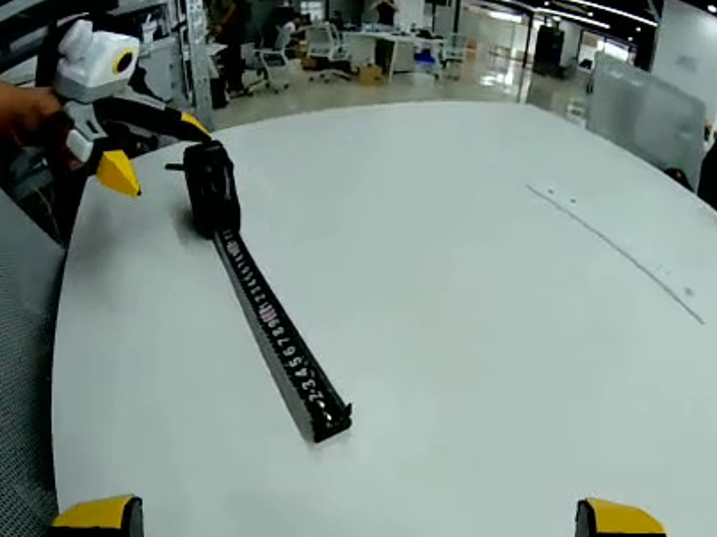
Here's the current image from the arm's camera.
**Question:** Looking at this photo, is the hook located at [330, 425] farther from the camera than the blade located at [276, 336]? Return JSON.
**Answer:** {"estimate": false}

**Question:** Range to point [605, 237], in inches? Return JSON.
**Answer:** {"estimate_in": 14.3}

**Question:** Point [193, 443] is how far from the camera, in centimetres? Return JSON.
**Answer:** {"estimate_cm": 19.0}

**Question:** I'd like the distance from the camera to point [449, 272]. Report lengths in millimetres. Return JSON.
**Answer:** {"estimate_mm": 306}

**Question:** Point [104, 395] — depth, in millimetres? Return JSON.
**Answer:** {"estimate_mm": 211}

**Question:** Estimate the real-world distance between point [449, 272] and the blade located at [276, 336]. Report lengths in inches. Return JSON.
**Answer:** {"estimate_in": 5.9}

